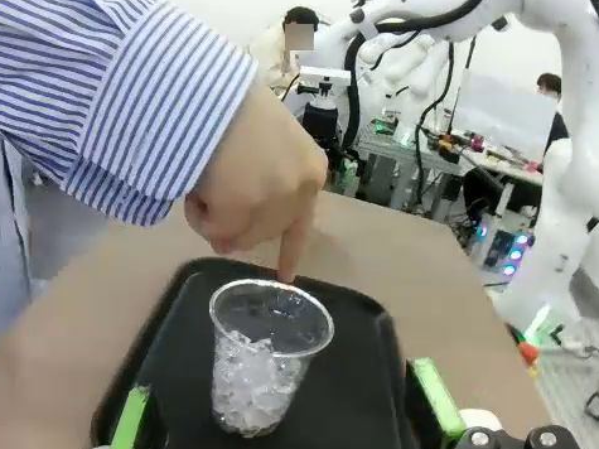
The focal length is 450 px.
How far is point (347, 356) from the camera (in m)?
0.486
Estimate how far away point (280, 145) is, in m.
0.230
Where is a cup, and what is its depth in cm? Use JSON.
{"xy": [265, 361], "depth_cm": 30.8}
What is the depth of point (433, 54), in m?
2.213
